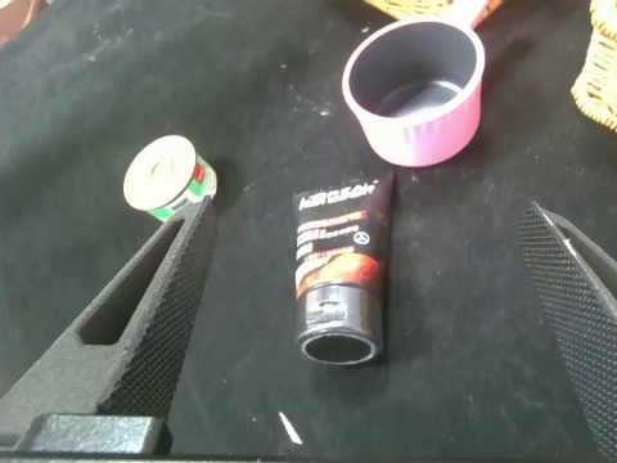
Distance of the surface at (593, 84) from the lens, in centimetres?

24.3 cm

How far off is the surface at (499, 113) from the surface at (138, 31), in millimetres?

433 mm

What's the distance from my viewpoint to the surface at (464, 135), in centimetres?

26.5 cm

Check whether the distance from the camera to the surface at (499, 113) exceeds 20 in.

No

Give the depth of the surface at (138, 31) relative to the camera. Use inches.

20.0 in

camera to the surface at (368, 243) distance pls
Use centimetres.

24.6 cm

